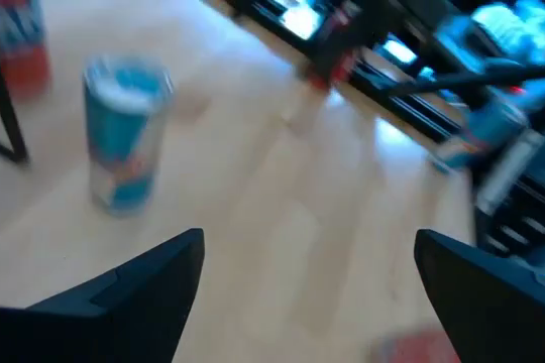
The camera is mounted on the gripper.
Q1. Is the direct distance between the round aluminium-topped can @ (126, 81) and the gripper's fingertips at most 30 cm?
A1. Yes

Q2. If someone slid the red can @ (14, 15) over to the round aluminium-topped can @ (126, 81), would it travel up or down in the frame?
A2. Down

Q3. Which direction, right or left, gets the red can @ (14, 15) over to the round aluminium-topped can @ (126, 81)?
A3. Right

